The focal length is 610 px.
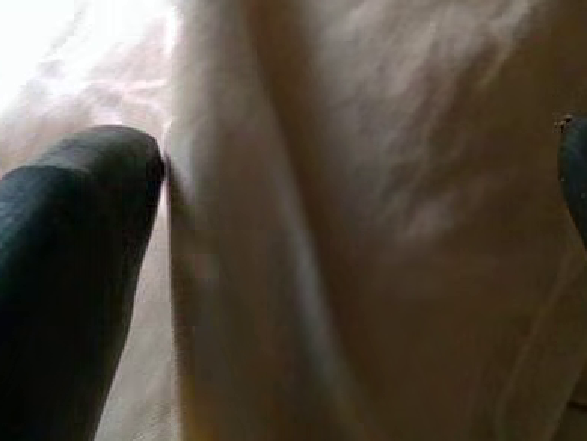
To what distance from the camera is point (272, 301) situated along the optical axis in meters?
0.099

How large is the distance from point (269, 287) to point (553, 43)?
8.3 cm

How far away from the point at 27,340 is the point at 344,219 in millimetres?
62

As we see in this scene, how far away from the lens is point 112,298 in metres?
0.085

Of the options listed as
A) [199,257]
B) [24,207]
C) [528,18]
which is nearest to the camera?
[24,207]

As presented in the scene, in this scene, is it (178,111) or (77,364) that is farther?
(178,111)

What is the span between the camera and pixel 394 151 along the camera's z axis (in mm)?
114

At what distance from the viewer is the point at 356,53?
0.381 ft

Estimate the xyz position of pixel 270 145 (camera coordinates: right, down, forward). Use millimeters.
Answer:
(-4, -13, 107)

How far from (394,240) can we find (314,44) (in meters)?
0.041

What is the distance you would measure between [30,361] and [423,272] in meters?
0.074

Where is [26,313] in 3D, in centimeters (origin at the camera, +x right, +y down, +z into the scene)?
(-2.7, 0.9, 6.5)

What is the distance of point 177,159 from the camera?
0.103 m

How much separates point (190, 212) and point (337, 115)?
0.033 m

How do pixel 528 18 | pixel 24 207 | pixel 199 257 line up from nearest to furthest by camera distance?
pixel 24 207 → pixel 199 257 → pixel 528 18

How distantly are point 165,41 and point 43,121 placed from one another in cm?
2.8

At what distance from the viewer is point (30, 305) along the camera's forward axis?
0.065m

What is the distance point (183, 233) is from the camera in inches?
3.88

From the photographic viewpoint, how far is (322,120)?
0.373 ft

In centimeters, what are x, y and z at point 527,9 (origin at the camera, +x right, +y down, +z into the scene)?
(4.9, -4.5, 12.2)

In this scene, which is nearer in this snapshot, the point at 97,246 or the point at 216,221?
the point at 97,246

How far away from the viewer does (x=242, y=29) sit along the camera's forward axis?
4.42 inches

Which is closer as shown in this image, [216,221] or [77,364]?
[77,364]
